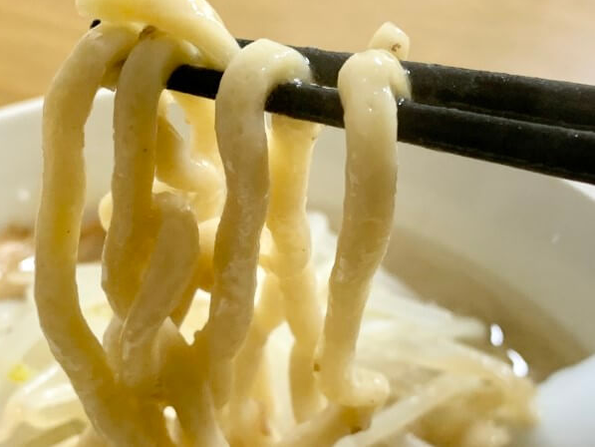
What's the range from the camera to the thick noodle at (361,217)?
189 mm
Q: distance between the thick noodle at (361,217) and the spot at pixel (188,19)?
42 mm
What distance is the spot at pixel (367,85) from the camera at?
185 mm
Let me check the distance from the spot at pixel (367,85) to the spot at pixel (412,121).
9 mm
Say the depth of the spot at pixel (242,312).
202 mm
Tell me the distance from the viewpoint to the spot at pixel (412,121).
184 mm
